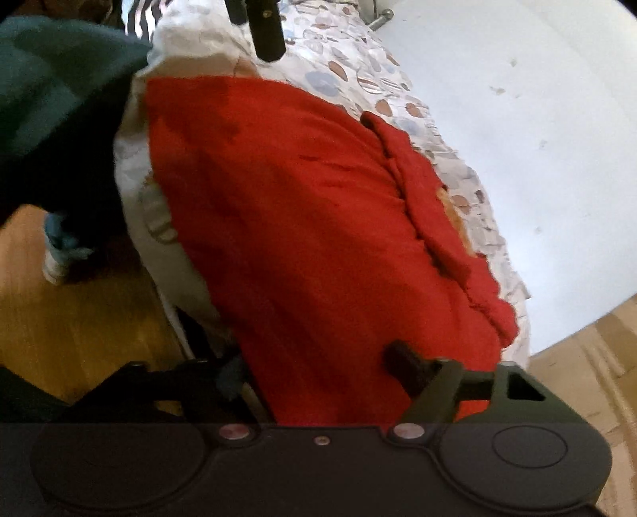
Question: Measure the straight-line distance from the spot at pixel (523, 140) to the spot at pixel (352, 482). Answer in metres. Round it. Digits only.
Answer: 1.76

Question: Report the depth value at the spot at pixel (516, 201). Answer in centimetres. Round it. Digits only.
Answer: 130

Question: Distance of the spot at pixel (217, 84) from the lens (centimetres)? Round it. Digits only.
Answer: 19

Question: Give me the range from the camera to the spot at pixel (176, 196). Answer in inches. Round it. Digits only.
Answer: 7

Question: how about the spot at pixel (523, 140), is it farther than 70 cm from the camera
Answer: yes

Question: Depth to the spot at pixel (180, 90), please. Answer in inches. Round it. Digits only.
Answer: 7

